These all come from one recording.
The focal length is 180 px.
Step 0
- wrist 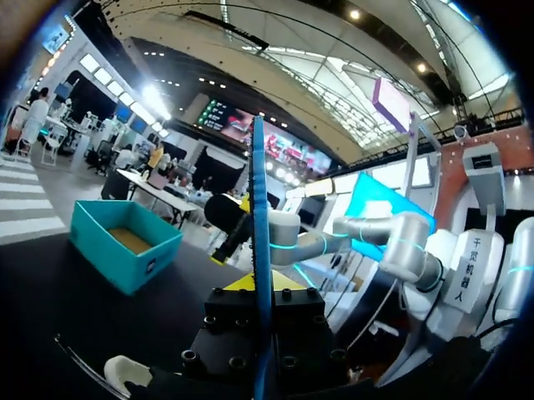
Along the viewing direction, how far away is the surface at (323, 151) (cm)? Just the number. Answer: 651
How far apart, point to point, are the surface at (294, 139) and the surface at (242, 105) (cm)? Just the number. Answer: 248
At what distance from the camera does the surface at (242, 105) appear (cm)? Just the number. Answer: 608
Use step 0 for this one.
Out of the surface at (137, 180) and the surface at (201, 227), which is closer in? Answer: surface at (137, 180)
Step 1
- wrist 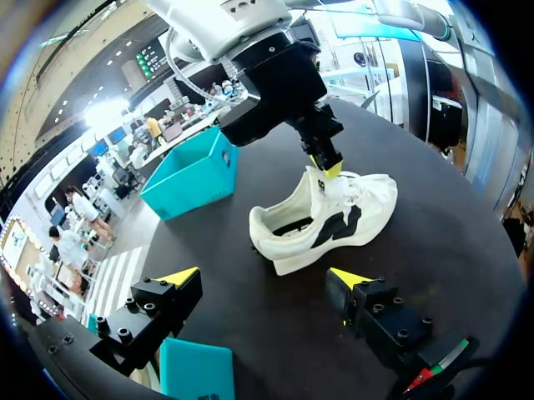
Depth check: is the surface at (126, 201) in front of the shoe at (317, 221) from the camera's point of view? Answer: no
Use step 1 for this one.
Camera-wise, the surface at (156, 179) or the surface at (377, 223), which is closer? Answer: surface at (377, 223)
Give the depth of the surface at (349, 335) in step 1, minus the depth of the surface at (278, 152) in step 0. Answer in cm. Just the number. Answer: -634
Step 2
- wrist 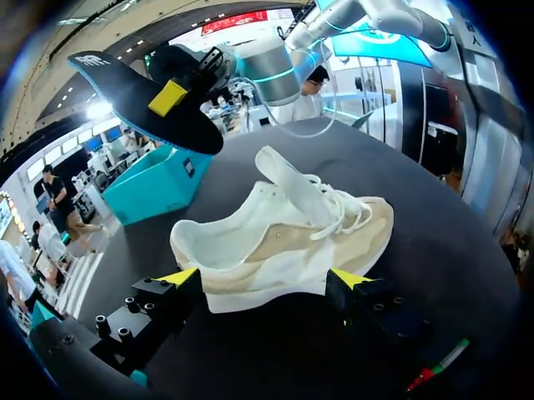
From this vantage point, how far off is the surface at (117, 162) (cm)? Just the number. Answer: 372
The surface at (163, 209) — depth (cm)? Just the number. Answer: 44
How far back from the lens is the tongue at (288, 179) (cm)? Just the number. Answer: 13
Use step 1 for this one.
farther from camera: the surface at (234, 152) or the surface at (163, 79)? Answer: surface at (163, 79)
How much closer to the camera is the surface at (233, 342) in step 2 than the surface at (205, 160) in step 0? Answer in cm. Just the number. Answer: 618
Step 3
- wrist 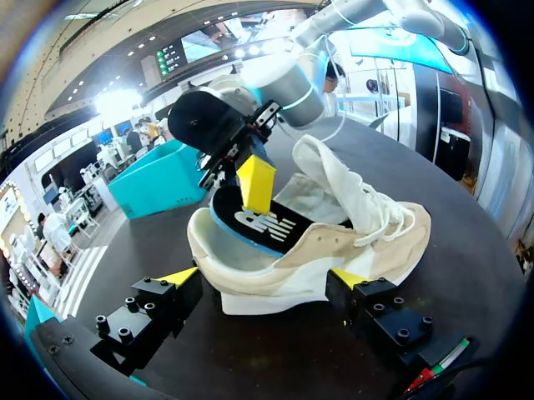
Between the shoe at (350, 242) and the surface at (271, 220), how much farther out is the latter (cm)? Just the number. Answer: 2
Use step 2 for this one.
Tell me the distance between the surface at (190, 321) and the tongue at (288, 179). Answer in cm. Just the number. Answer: 23
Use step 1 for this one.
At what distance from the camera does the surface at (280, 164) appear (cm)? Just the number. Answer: 54
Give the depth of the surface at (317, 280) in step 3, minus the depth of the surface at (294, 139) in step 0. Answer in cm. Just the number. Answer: -639
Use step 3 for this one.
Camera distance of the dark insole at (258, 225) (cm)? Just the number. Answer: 13
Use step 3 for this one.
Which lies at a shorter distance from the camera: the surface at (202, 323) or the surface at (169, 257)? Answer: surface at (202, 323)
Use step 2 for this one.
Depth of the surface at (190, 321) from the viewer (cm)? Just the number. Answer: 19
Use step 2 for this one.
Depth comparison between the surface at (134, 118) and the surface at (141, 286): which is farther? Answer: surface at (134, 118)
